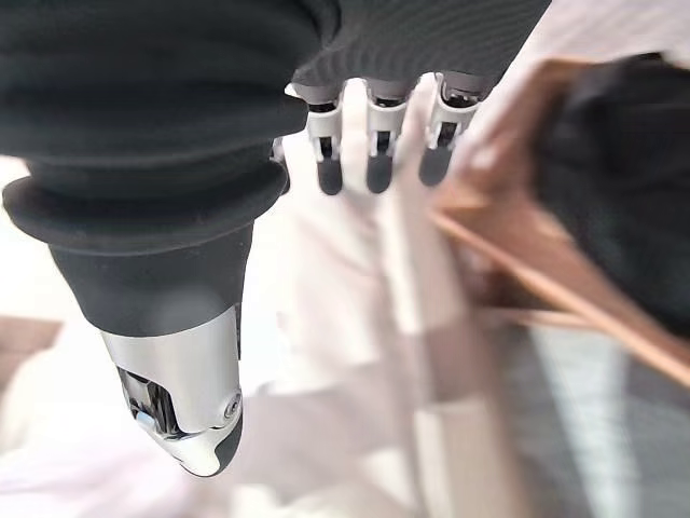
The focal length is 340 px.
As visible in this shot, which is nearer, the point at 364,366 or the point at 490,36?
the point at 490,36

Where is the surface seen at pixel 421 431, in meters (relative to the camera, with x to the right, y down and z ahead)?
(0.120, 0.204, 0.446)

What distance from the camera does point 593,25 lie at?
0.721 m

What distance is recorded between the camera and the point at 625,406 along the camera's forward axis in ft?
1.663

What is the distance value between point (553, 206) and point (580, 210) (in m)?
0.053

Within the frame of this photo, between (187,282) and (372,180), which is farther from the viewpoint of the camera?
(372,180)

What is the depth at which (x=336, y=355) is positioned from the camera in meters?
0.442

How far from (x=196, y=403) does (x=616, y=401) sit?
2.171 ft

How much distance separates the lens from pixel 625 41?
2.184 ft

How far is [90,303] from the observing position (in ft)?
0.205

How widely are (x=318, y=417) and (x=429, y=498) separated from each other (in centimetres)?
16.8

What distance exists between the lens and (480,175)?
0.549m

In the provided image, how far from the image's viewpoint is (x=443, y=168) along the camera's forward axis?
0.183 metres

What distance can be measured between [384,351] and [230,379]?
1.355 ft

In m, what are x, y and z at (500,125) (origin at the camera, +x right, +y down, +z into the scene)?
(0.256, -0.223, 0.511)

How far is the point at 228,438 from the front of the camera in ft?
0.298

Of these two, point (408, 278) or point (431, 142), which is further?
point (408, 278)
